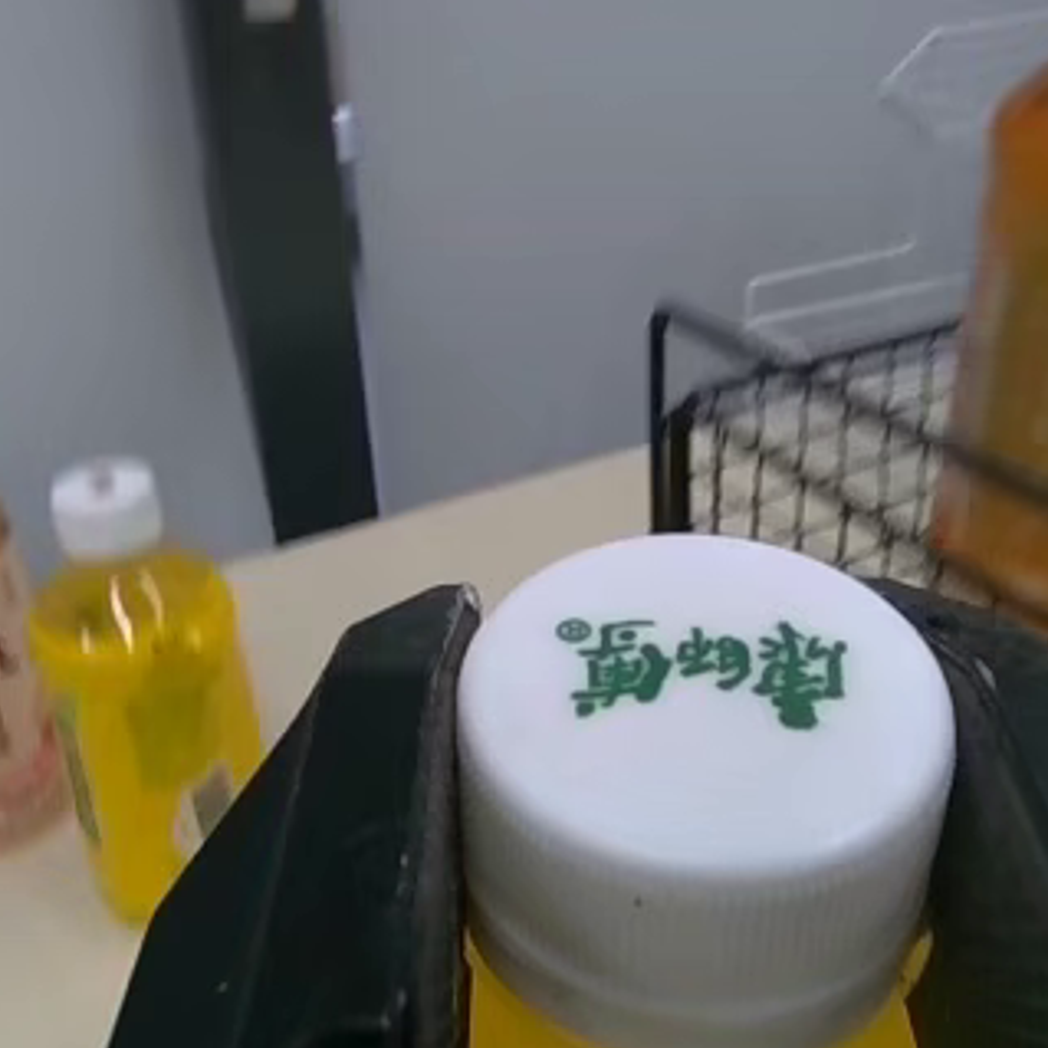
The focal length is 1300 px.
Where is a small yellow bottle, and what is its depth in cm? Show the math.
Location: (136, 645)
Edges: (55, 708), (242, 657)
Apparent size = √((242 − 55)² + (708 − 657)²) = 194 px
True size ≈ 5.4 cm
Depth = focal length × true size / apparent size = 1300 × 5.4 / 194 = 36.2 cm
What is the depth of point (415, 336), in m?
0.785
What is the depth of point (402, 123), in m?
0.719
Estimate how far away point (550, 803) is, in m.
0.073
